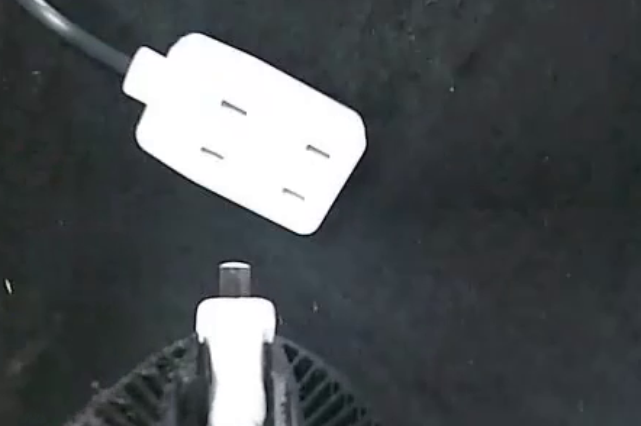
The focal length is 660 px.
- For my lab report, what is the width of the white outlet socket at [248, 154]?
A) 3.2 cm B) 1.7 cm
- A
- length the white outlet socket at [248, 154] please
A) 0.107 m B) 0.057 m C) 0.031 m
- B
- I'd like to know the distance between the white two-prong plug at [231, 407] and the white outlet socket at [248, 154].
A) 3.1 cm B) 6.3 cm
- B
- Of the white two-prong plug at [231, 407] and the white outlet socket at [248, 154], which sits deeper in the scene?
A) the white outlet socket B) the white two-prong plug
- A
